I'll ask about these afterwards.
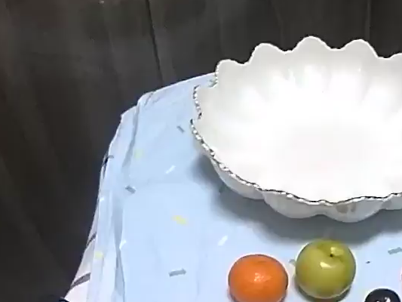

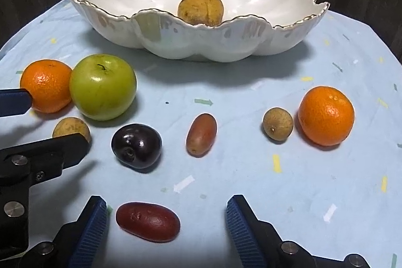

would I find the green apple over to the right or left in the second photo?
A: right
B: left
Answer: B
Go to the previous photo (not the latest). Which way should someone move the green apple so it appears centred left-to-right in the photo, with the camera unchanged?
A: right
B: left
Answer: B
